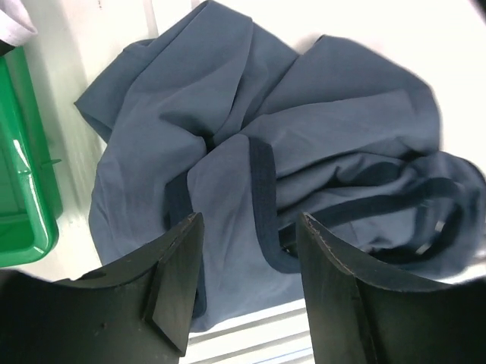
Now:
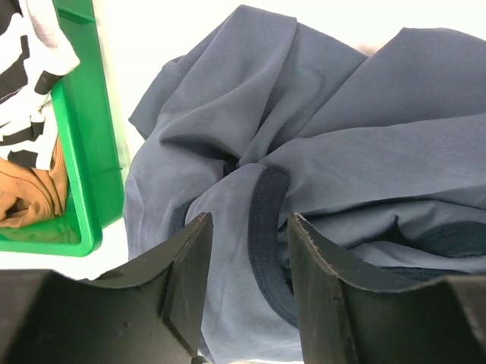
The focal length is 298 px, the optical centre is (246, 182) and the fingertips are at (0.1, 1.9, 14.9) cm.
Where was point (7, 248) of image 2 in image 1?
out of view
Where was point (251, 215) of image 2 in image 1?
[253, 173]
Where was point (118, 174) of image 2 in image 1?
[52, 167]
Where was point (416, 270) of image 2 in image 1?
[359, 200]
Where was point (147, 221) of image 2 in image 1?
[133, 201]
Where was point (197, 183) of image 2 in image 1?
[185, 157]
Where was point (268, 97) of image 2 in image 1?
[239, 80]
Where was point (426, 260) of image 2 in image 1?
[364, 191]
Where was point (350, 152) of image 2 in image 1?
[311, 121]
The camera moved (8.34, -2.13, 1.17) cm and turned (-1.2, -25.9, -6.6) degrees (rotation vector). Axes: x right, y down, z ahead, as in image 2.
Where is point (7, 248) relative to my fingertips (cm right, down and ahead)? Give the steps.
Same point in image 1: out of view, so can't triangulate
Estimated depth ≈ 25.6 cm
Right of the camera ≈ -20.9 cm
Down from the camera ≈ 5.8 cm
From the fingertips = (right, down, depth) - fingertips = (-20.9, 5.8, 25.6) - (0.1, 1.9, 14.9) = (-21.0, 3.9, 10.7) cm
If I closed now, would that point be between the fingertips? no
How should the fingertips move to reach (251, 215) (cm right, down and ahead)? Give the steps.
Same point in image 1: (253, 173)
Lens distortion: small
Corrected for the turn = (253, 173) rotated by (1.2, 25.9, 6.6) degrees = (401, 175)
Shift in x = 401 - 251 = 150 px
Pixels from centre = 401 - 246 = 155 px
Depth = (focal length * move right - pixels from centre * move ahead) / shift = (298 * 8.34 - 155 * 1.17) / 150 = (2485.32 - 181.35) / 150 = 2303.97 / 150 = 15.4 cm
Right of the camera = (x - centre x) * depth / focal length = (251 - 246) * 15.4 / 298 = 0.3 cm
Down from the camera = (y - centre y) * depth / focal length = (215 - 182) * 15.4 / 298 = 1.7 cm
From the fingertips = (right, down, depth) - fingertips = (0.3, 1.7, 15.4) - (0.1, 1.9, 14.9) = (0.2, -0.2, 0.5) cm
If I closed now, would that point be between the fingertips? yes
